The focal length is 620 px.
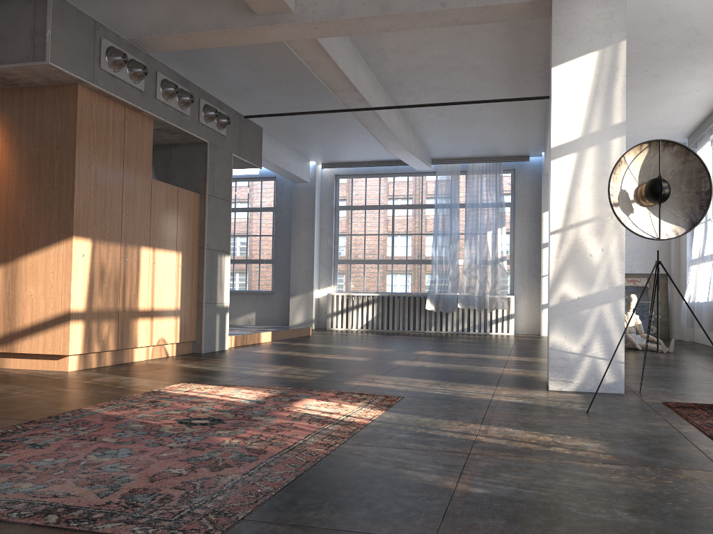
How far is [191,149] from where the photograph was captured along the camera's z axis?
26.2ft

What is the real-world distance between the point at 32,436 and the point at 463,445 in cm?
216

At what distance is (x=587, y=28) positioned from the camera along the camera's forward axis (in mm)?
5109

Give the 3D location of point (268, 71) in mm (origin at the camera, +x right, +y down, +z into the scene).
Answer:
(-1639, -2998, 8823)

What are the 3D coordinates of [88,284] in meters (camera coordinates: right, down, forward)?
(-2.84, 0.03, 5.95)

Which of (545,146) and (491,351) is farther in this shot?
(545,146)

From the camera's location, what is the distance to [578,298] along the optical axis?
16.6 ft

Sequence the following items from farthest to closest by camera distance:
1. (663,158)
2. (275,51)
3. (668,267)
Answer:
1. (668,267)
2. (275,51)
3. (663,158)

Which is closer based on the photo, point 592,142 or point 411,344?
point 592,142

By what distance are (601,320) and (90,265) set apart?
473cm

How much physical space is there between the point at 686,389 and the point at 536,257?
872 centimetres

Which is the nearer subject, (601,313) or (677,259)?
(601,313)

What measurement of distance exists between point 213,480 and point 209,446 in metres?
0.55

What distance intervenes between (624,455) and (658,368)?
4.50m

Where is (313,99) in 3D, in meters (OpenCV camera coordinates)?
(-1.13, -2.95, 10.05)

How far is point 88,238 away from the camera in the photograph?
5944 mm

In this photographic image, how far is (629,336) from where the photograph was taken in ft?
32.2

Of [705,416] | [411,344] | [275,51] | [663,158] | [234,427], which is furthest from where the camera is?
[411,344]

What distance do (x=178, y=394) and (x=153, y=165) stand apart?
4.66m

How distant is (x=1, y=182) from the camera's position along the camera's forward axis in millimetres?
5950

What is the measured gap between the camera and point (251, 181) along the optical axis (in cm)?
1547

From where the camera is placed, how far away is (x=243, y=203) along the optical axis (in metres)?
15.5

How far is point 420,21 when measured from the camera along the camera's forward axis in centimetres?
581
